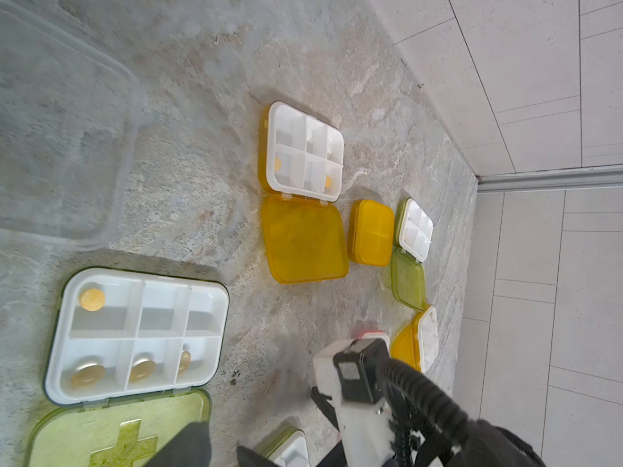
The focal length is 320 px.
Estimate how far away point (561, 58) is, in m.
0.406
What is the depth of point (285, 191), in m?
0.260
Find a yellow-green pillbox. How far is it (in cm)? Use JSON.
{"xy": [138, 336], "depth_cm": 18.9}
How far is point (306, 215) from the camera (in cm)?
28.0
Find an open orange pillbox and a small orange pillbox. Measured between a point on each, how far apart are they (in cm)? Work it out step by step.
Open orange pillbox: at (305, 150), depth ≈ 26.9 cm
Small orange pillbox: at (371, 233), depth ≈ 36.2 cm
Difference across the image ≈ 9.0 cm
Depth difference = 36.2 - 26.9 = 9.3 cm
Distance = √(difference across the image² + depth difference²) = √(9.0² + 9.3²) = 12.9 cm
